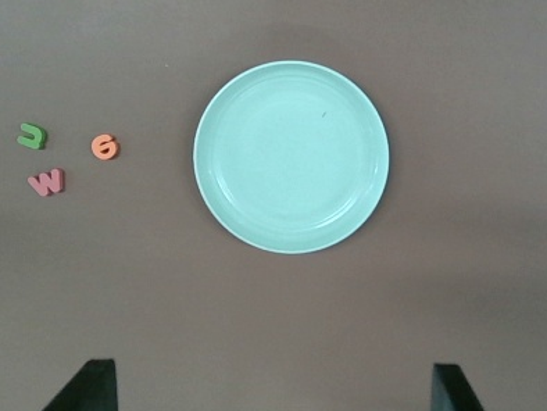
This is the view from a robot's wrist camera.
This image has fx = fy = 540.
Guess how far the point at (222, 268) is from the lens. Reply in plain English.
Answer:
The distance between the lens and the point at (222, 268) is 60.7cm.
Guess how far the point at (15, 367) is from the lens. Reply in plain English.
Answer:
The distance between the lens and the point at (15, 367) is 66.0cm.
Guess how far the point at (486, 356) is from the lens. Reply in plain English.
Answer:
The distance between the lens and the point at (486, 356) is 60.3cm.
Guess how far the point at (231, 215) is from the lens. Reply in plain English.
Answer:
The distance between the lens and the point at (231, 215) is 57.6cm.
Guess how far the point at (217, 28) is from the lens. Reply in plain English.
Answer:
The distance between the lens and the point at (217, 28) is 54.4cm.
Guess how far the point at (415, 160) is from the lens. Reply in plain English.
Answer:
The distance between the lens and the point at (415, 160) is 55.8cm.
